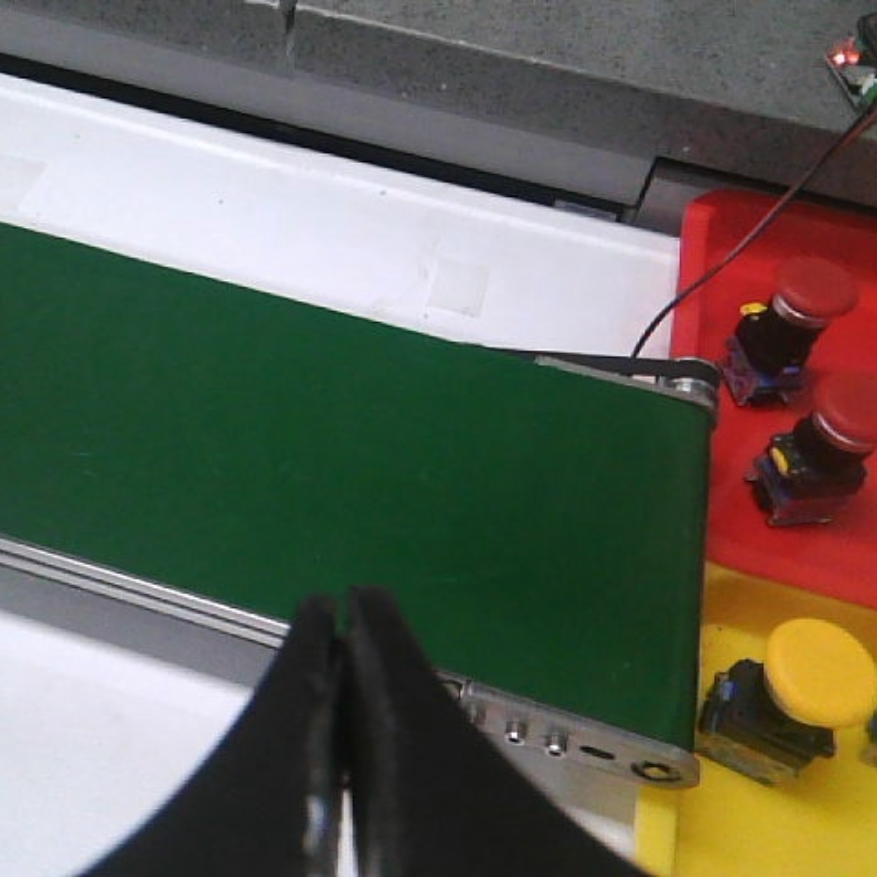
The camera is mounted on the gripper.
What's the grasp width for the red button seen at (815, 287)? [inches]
It's about 1.4 inches across.
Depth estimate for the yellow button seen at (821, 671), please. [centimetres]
Estimated at 30.4 centimetres.
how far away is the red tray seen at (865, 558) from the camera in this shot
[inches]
I'd estimate 16.4 inches.
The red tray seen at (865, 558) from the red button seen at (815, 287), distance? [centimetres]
The distance is about 12.6 centimetres.
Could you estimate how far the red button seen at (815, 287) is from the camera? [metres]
About 0.415 metres.
